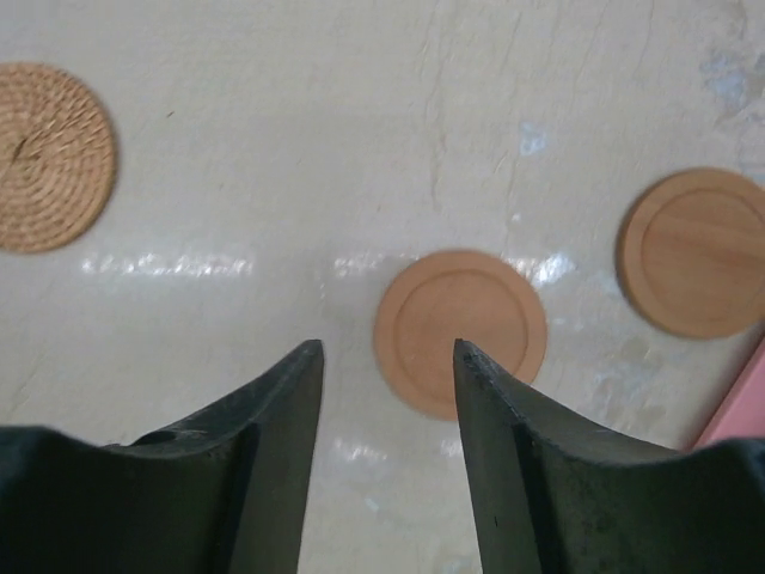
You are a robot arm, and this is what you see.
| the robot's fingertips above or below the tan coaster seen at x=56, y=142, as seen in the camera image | Below. |
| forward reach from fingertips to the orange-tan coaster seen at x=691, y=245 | 95 mm. |
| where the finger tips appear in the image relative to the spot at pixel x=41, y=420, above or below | Above. |
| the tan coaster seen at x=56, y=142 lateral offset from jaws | Left 175 mm. |
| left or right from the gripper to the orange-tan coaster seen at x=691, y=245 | Right. |
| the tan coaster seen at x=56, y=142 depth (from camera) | 244 mm. |
